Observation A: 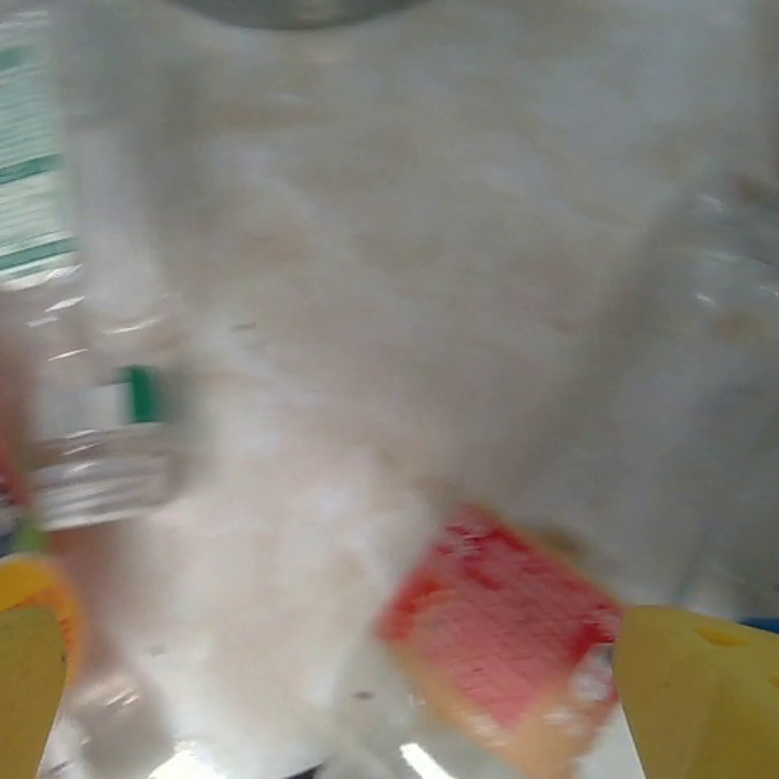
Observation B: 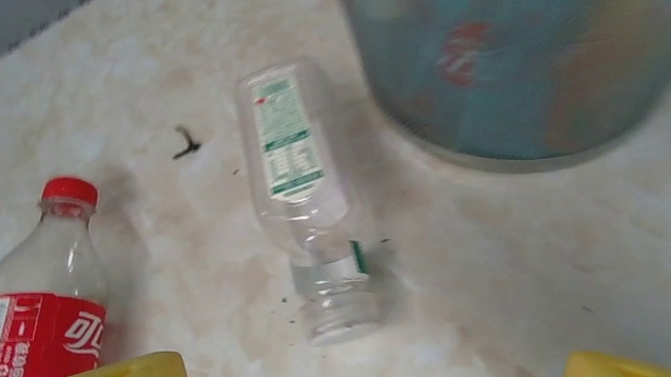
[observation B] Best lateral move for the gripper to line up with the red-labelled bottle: left.
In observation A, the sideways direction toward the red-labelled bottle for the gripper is right.
